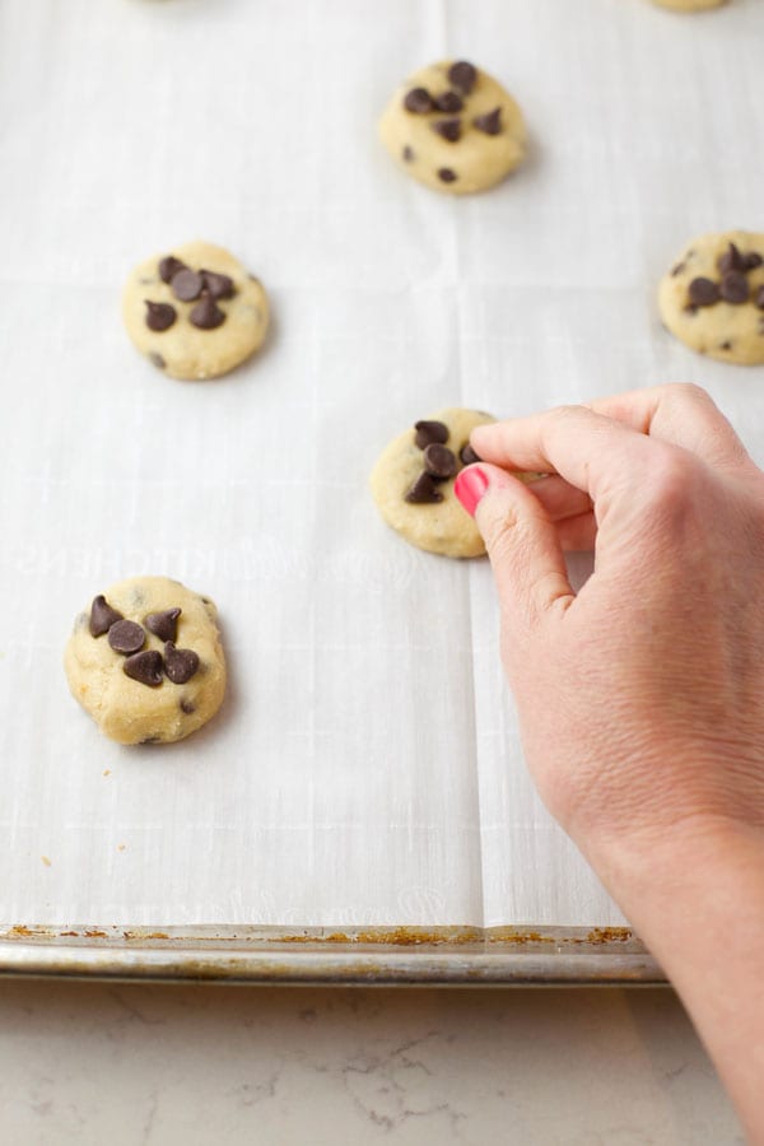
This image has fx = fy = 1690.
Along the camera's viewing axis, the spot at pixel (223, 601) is 21.1 in out.
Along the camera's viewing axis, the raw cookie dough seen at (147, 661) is 19.9 in out.
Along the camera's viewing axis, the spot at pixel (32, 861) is 19.3 in out.
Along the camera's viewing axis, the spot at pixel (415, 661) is 20.8 in out.
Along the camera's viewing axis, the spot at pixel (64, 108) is 24.5 in out.
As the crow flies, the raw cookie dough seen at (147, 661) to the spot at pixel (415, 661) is 3.3 in.
